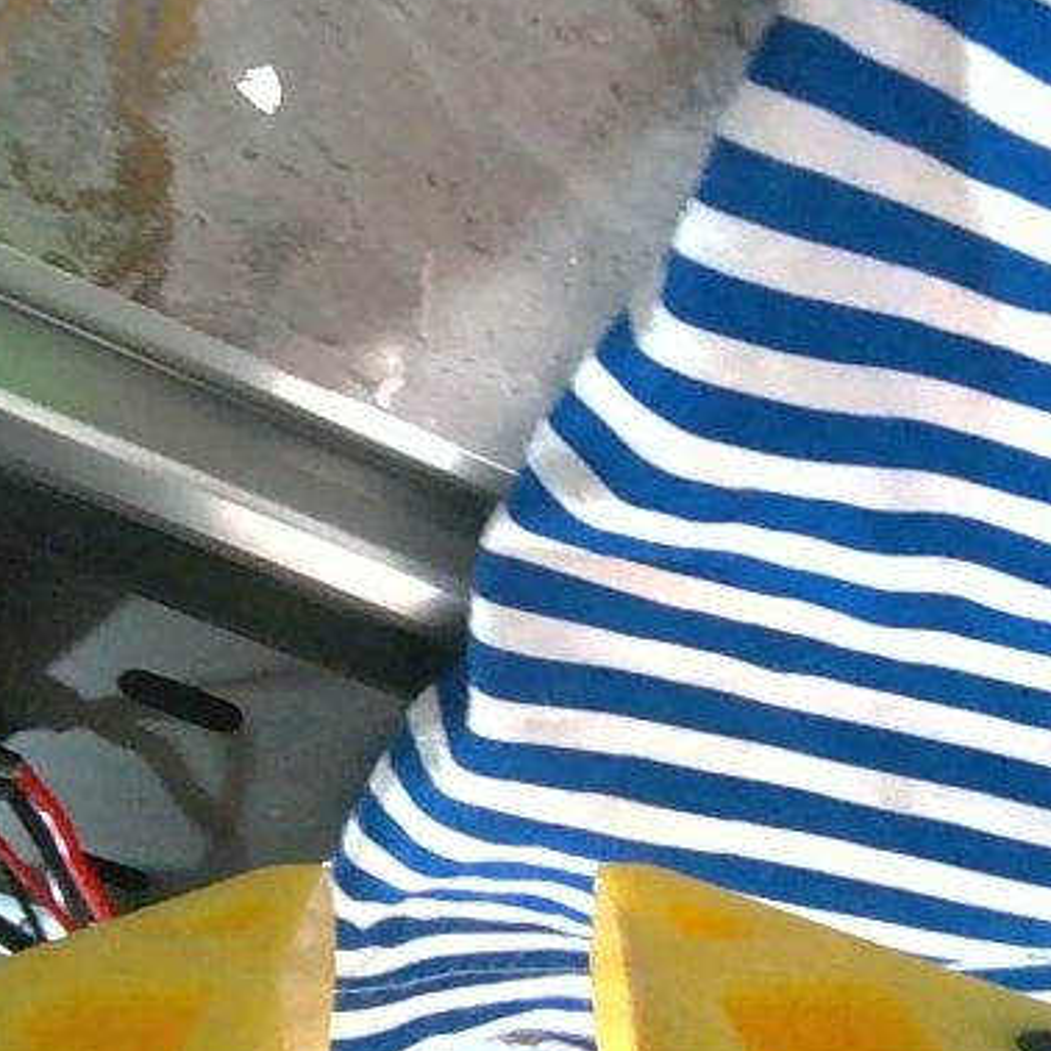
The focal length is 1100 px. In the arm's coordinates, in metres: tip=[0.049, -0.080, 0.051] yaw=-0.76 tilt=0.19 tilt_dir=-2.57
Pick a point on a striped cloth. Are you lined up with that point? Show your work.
Striped cloth: pixel (935, 398)
Where the gripper would land: (477, 587)
Gap right in the image ≈ 0.046 m
Gap up in the image ≈ 0.029 m
Image right, in the arm's axes = (cos(yaw), sin(yaw)) = (cos(-0.76), sin(-0.76)) = (0.725, -0.689)
Image up, in the arm's axes = (-sin(yaw), cos(yaw)) = (0.689, 0.725)
Move = gap right * image right + gap up * image up = 0.046 * (0.725, -0.689) + 0.029 * (0.689, 0.725) = (0.053, -0.011) m
New position = tip + move = (0.049, -0.080) + (0.053, -0.011) = (0.102, -0.091) m
Length of the move = sqrt(0.053^2 + (-0.011)^2) = 0.054 m
Lined up (within 0.02 m)? 0.054 >= 0.02, so no
